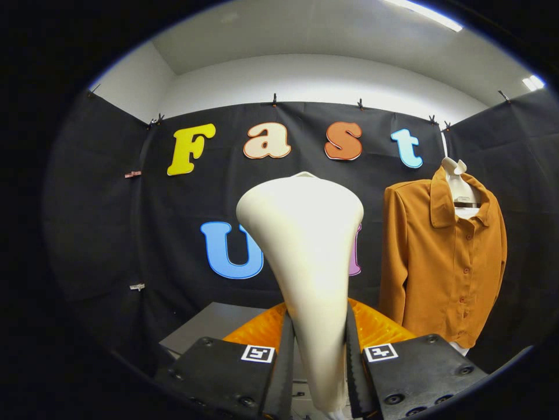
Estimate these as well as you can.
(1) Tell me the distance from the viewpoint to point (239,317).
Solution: About 45.1 cm.
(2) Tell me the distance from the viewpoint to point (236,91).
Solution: About 97.3 cm.
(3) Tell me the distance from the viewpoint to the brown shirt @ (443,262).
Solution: About 28.5 cm.
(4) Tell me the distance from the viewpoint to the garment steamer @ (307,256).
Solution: About 10.9 cm.
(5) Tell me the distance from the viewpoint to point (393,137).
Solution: About 87.9 cm.
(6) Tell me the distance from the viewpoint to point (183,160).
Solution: About 90.8 cm.
